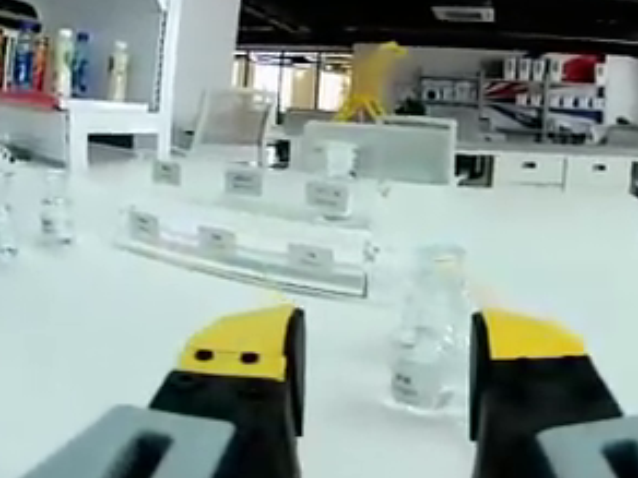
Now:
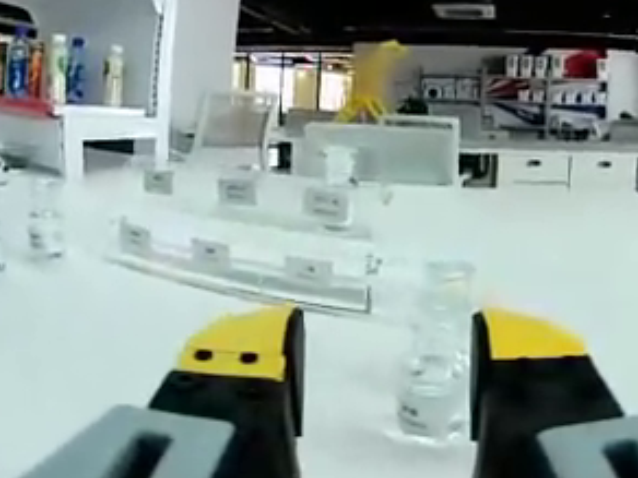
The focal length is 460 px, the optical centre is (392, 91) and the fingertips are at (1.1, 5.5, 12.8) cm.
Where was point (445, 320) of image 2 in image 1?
[436, 293]
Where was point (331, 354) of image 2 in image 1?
[330, 334]
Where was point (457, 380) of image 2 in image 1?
[448, 354]
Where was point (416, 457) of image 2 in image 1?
[409, 423]
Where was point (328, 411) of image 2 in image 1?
[328, 385]
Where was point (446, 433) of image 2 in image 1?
[438, 403]
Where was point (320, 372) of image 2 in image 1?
[320, 350]
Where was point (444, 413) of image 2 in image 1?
[436, 383]
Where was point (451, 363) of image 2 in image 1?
[441, 335]
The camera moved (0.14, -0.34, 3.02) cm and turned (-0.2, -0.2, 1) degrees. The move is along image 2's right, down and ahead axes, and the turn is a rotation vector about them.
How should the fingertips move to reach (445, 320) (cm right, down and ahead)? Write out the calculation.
In image 1: (436, 293)
Lens distortion: too large to triangulate
Depth: about 24.3 cm
Right of the camera: about 3.1 cm
Down from the camera: about 13.3 cm
Offset = (right, down, depth) - fingertips = (3.1, 13.3, 24.3) - (1.1, 5.5, 12.8) = (2.0, 7.8, 11.5) cm
Between the fingers? no
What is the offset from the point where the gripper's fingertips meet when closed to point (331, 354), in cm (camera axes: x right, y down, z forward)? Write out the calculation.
In image 1: (330, 334)
Lens distortion: too large to triangulate
Depth: about 32.7 cm
Right of the camera: about -5.0 cm
Down from the camera: about 21.4 cm
Offset = (right, down, depth) - fingertips = (-5.0, 21.4, 32.7) - (1.1, 5.5, 12.8) = (-6.1, 15.9, 19.9) cm
Between the fingers? no
